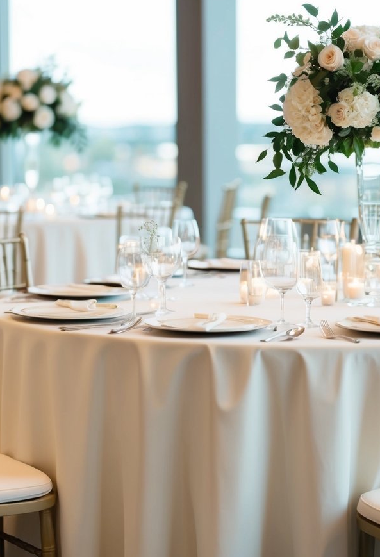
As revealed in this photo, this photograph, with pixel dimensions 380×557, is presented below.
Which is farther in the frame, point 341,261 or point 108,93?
point 108,93

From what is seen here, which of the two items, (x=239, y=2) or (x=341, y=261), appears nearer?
(x=341, y=261)

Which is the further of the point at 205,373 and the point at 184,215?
the point at 184,215

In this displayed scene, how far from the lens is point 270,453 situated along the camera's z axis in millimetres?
2424

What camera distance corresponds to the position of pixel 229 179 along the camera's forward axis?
8.19 metres

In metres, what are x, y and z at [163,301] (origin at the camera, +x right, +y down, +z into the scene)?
(-0.08, 0.07, 2.89)

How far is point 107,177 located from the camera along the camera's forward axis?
9.18 metres

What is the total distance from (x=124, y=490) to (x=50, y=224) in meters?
3.78

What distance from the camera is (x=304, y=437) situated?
7.77 feet

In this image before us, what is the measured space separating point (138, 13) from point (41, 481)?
6.95 metres

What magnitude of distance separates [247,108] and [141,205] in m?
1.90

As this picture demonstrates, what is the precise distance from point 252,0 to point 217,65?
66 cm

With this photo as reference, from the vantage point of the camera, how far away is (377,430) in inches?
95.0

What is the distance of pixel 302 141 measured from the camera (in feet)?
9.79

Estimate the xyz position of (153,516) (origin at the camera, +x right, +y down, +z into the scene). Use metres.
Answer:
(-0.10, 0.62, 2.45)

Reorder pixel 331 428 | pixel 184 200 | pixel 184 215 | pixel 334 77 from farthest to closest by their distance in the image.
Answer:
pixel 184 200 > pixel 184 215 > pixel 334 77 > pixel 331 428

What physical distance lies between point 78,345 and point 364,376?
0.75 m

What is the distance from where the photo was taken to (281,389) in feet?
7.80

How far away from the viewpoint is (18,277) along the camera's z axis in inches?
228

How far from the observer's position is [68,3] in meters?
9.32

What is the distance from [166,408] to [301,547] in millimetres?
494

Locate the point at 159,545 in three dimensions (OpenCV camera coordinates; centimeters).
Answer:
(-8, 70, 246)

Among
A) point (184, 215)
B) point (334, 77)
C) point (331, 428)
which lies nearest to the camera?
point (331, 428)
